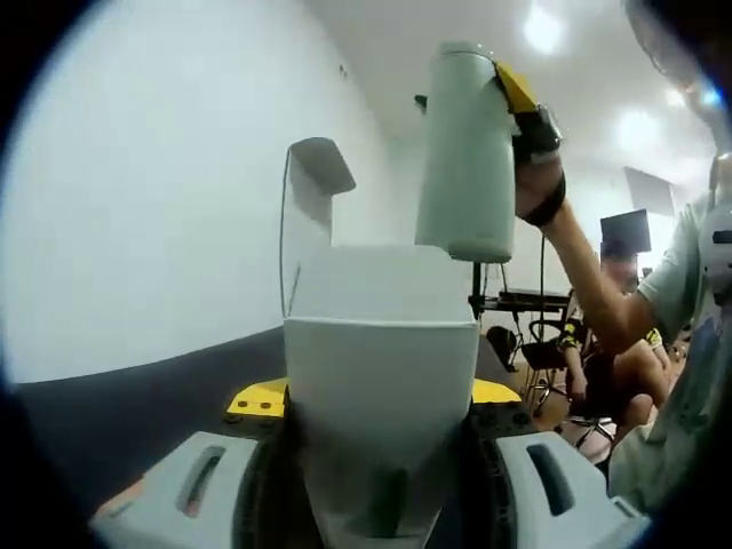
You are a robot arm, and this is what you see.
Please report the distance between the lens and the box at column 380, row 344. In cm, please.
About 7.6 cm from the camera.

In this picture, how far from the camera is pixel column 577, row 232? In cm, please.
Roughly 22.1 cm from the viewpoint.

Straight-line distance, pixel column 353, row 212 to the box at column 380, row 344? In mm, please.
They're about 1489 mm apart.

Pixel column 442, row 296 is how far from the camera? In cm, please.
The depth is 8.5 cm.

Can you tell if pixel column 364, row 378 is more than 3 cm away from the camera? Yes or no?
yes

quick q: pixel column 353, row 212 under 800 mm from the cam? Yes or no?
no

